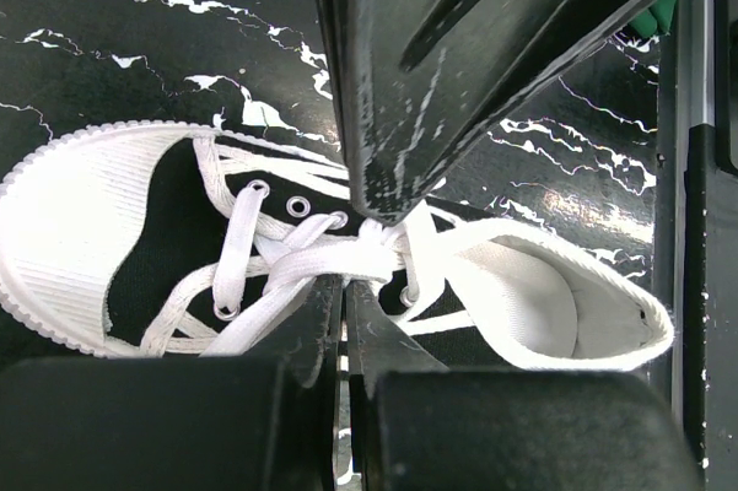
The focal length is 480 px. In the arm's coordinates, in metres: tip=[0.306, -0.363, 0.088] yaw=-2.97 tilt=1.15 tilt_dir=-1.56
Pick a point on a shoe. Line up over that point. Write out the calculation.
Shoe: at (135, 237)
Where the gripper would land: (296, 304)
Offset right in the picture ≈ -0.066 m
Offset up in the picture ≈ 0.018 m
Picture right, in the arm's axes = (cos(yaw), sin(yaw)) = (cos(-2.97), sin(-2.97)) = (-0.985, -0.171)
Picture up, in the arm's axes = (-sin(yaw), cos(yaw)) = (0.171, -0.985)
Move = offset right * picture right + offset up * picture up = -0.066 * (-0.985, -0.171) + 0.018 * (0.171, -0.985) = (0.068, -0.006) m
Goal = tip + move = (0.306, -0.363) + (0.068, -0.006) = (0.374, -0.369) m
Distance to move = sqrt(0.068^2 + (-0.006)^2) = 0.068 m
Lined up before moving (within 0.02 m)? 0.068 >= 0.02, so no
